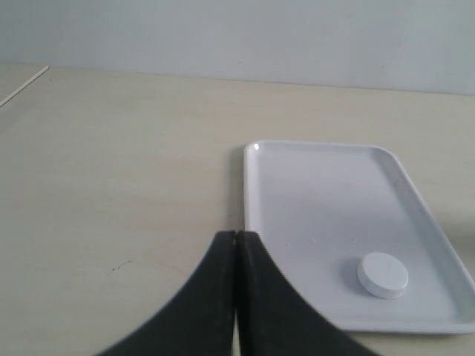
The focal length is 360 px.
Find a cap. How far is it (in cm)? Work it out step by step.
Pixel: (382, 274)
Edges: (374, 295), (391, 255)
Size in the image = √((391 - 374)² + (295 - 255)²) = 43 px
Physical size ≈ 4.0 cm
Distance from the camera = focal length · physical size / size in the image = 360 · 4.0 / 43 = 33.5 cm
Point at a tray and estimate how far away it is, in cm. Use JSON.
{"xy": [327, 201], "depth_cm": 41.3}
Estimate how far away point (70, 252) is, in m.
0.339
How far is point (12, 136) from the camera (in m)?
0.502
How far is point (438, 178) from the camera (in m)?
0.463
